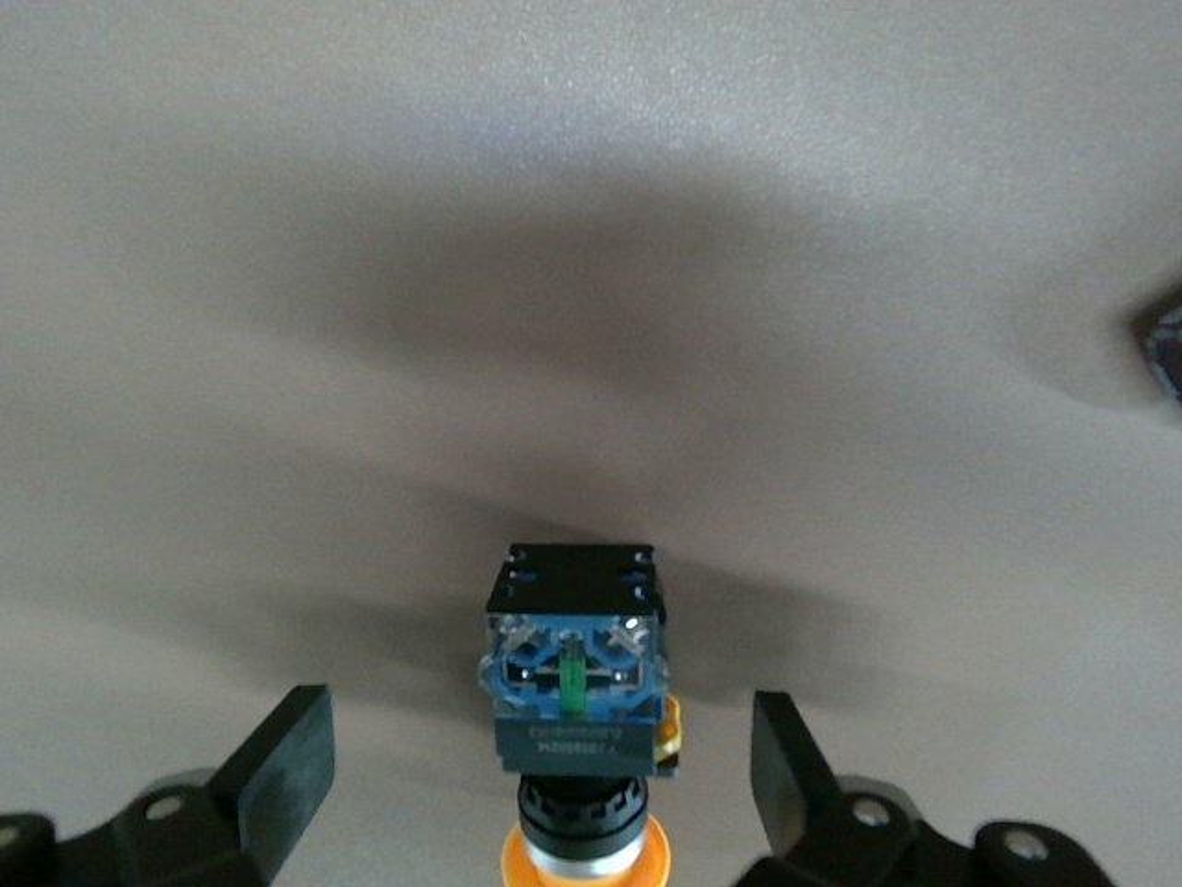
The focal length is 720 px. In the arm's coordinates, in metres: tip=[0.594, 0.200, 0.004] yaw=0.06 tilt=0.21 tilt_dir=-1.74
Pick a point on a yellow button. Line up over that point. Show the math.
Yellow button: pixel (573, 723)
Going straight down, the gripper lands at: (548, 706)
Offset right in the image ≈ 0.008 m
Offset up in the image ≈ 0.012 m (measured parallel to the ground, though from here the point appears below the landing spot)
Image right, in the arm's axes = (cos(yaw), sin(yaw)) = (cos(0.06), sin(0.06)) = (0.998, 0.060)
Image up, in the arm's axes = (-sin(yaw), cos(yaw)) = (-0.060, 0.998)
Move = offset right · image right + offset up · image up = 0.008 · (0.998, 0.060) + 0.012 · (-0.060, 0.998) = (0.007, 0.012) m
New position = tip + move = (0.594, 0.200) + (0.007, 0.012) = (0.601, 0.212) m
Distance to move = √(0.007² + 0.012²) = 0.014 m
Lined up before the move (within 0.02 m)? 0.014 < 0.02, so yes
